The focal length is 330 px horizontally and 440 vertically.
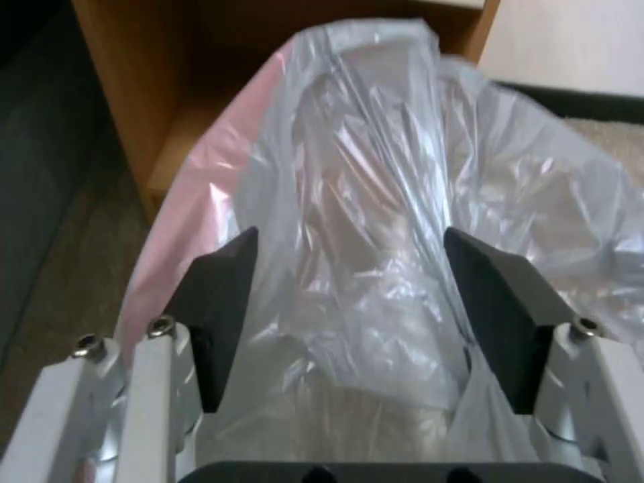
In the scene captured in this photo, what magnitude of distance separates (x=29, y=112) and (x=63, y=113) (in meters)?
0.058

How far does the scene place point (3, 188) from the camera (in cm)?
36.3

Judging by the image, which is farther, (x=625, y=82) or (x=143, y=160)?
(x=625, y=82)

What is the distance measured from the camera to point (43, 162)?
1.378ft

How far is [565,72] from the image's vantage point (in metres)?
0.676

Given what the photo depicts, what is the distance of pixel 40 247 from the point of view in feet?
1.372

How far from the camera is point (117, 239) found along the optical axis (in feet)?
1.514

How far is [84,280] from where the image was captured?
429mm

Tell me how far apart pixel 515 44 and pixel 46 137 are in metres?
0.800

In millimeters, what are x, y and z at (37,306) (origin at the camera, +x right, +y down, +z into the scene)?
(-357, 61, 405)

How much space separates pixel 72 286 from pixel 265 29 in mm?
439

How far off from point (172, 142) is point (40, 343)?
0.249m

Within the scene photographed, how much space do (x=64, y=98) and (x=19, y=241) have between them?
6.44 inches

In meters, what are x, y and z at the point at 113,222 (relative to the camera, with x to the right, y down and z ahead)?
(-0.304, -0.020, 0.473)

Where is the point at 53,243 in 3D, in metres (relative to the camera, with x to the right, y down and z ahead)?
(-0.369, 0.002, 0.443)

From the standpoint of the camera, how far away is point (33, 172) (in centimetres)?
40.4

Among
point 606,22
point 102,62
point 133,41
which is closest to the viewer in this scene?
point 102,62

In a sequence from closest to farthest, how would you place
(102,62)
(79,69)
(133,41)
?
(102,62), (133,41), (79,69)

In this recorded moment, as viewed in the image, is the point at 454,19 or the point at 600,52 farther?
the point at 600,52

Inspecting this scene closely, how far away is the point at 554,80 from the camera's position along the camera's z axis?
2.259 feet

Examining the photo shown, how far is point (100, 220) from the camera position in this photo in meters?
0.471

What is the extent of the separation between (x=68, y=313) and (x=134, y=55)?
0.833ft

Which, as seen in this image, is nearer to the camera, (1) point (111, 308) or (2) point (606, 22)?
(1) point (111, 308)
